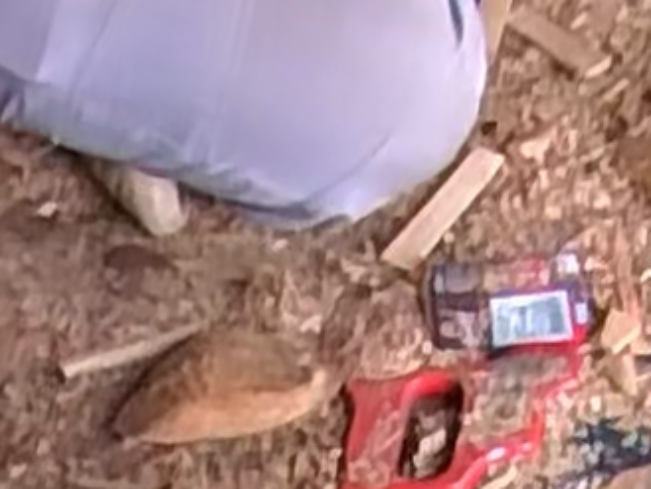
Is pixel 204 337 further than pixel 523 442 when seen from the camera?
Yes

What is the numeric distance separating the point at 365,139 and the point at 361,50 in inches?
1.89

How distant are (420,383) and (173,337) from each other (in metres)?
0.150

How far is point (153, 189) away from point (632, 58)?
32.8 centimetres

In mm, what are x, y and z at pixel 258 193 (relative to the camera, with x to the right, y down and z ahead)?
(-37, -28, 840)

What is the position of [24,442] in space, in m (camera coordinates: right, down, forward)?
(-0.160, 0.106, 0.827)

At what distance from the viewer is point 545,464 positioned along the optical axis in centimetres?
77.1

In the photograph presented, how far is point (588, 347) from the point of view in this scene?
818 mm

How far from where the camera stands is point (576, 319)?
33.01 inches

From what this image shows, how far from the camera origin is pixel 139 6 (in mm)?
817

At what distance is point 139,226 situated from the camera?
0.971m

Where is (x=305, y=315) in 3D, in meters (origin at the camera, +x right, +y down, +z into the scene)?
(-0.011, 0.041, 0.870)

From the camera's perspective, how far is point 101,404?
84.4 centimetres

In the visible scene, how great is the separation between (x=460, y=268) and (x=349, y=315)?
0.080 m

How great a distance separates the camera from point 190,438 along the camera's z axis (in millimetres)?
809

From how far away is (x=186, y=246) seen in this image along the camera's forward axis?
97.6 cm

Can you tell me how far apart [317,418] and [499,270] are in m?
0.157

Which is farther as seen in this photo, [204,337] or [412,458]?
[204,337]

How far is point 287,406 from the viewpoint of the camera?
2.645 ft

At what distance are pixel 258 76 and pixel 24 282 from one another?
0.748ft
